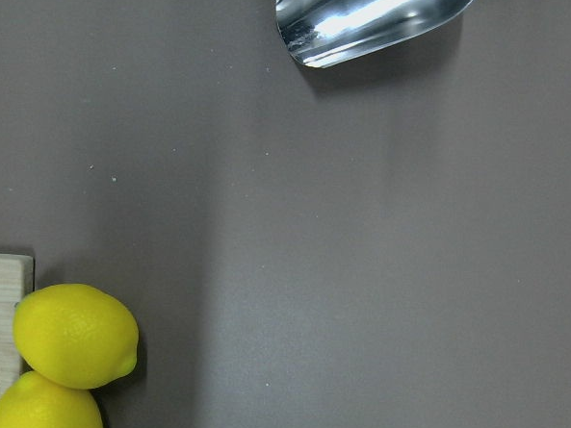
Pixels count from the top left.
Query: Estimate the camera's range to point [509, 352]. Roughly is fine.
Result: Maybe 35 centimeters.
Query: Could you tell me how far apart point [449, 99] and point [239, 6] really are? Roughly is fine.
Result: Roughly 17 centimeters.
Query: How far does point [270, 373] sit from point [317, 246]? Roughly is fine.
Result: 11 centimeters
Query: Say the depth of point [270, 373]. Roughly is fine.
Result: About 35 centimeters.
